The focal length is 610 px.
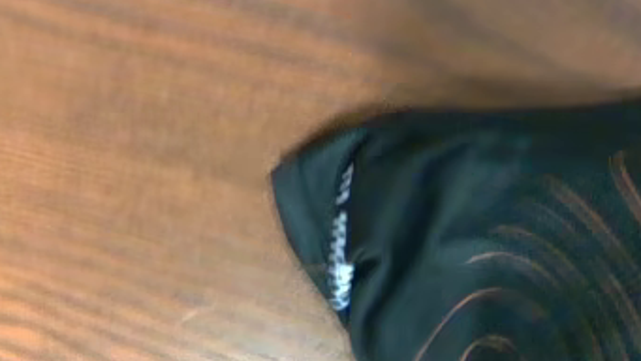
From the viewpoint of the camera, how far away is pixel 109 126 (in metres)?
0.27

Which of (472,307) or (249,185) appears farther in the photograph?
(249,185)

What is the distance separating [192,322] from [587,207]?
163 millimetres

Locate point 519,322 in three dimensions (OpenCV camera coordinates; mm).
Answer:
(73, 53, 236)

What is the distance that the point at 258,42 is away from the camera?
26.8cm

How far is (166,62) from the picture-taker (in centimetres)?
27.1

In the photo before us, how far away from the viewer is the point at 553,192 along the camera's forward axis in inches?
9.40

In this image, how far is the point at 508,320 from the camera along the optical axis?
23.7cm

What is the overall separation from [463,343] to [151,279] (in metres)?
0.13

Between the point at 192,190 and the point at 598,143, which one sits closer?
the point at 598,143

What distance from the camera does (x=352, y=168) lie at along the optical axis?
10.08 inches

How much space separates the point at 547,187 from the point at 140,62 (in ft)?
0.58

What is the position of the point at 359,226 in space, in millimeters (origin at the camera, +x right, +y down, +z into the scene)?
(15, 19, 253)

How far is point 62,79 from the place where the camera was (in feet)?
0.91

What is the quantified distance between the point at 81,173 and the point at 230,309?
93 mm

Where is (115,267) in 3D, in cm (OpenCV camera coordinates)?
(-9.3, 4.0, 26.8)

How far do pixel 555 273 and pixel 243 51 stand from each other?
153 millimetres

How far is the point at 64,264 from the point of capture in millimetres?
270

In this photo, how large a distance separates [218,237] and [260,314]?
3.8 cm

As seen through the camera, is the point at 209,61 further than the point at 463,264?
Yes

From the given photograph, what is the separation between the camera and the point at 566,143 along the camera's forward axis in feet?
0.81
